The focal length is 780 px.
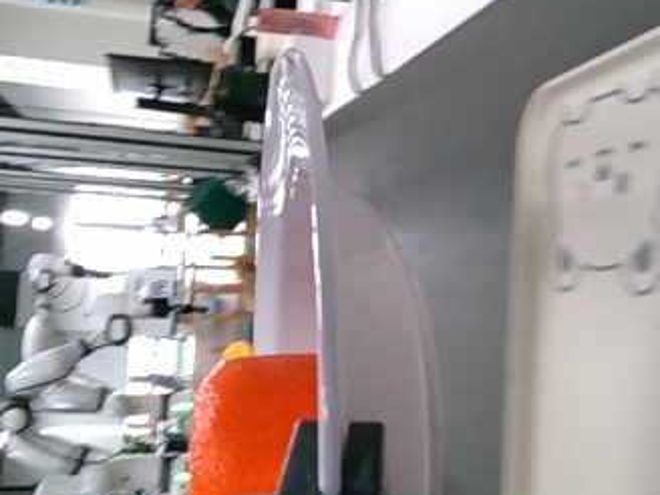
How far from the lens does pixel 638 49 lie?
333mm

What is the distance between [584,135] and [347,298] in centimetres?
25.3

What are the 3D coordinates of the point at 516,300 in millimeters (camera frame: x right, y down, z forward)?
(105, 30, 437)

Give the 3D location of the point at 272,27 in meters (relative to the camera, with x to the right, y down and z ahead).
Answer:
(-0.080, -0.310, 1.086)

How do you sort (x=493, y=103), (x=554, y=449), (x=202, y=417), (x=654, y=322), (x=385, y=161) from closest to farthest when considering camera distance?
(x=202, y=417)
(x=654, y=322)
(x=554, y=449)
(x=493, y=103)
(x=385, y=161)

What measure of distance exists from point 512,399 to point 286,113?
25.0 centimetres

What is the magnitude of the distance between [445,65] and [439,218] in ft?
0.407

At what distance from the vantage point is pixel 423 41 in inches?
27.46

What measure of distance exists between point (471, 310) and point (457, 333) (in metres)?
0.028

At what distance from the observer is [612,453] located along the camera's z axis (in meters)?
0.337

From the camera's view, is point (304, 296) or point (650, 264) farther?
point (650, 264)

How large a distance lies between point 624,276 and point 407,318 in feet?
0.646

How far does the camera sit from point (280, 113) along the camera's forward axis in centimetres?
24.4

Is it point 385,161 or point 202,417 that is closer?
point 202,417

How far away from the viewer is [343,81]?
1022 mm

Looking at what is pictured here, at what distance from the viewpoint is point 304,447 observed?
0.497ft

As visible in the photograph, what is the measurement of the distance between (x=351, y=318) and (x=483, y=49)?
0.412 metres

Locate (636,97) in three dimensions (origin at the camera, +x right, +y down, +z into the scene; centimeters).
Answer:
(13.8, -6.7, 34.0)

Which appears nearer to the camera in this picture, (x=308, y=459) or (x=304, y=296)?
(x=308, y=459)

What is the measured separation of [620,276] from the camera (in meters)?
0.342

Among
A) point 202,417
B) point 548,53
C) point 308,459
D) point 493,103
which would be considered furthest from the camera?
point 493,103

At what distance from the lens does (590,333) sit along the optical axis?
363 mm

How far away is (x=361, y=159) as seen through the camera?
2.851 ft
